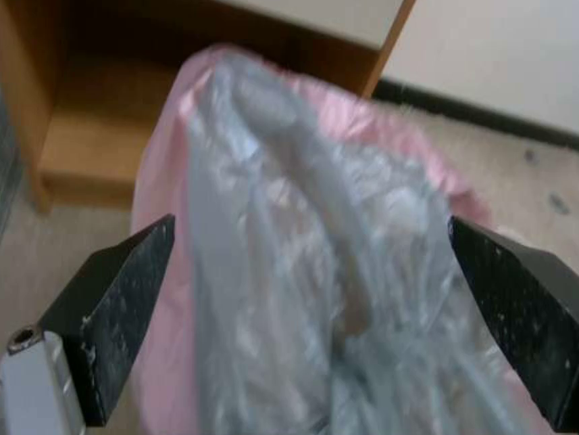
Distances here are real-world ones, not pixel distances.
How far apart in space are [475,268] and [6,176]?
56.1 cm

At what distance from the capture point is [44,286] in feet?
1.295

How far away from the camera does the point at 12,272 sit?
1.276 feet

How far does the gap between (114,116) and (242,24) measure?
0.288 meters

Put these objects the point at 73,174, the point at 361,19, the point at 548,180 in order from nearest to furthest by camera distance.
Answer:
the point at 361,19 → the point at 73,174 → the point at 548,180

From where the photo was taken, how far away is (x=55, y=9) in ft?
1.359

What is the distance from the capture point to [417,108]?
95.9cm

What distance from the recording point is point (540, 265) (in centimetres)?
8.8

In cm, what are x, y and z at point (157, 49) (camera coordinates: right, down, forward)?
(-22.3, -21.3, 55.2)

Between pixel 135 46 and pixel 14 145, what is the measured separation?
21.0cm

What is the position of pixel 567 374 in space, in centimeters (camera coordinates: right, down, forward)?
(6.1, 2.6, 7.3)

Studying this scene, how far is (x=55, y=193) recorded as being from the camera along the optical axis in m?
0.421

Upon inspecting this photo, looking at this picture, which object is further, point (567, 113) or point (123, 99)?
point (567, 113)

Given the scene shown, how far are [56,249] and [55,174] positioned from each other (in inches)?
2.96

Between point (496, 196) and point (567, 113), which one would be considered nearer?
point (496, 196)

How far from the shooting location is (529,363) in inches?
3.35

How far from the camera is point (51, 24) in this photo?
0.405 meters

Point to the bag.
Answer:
(307, 266)
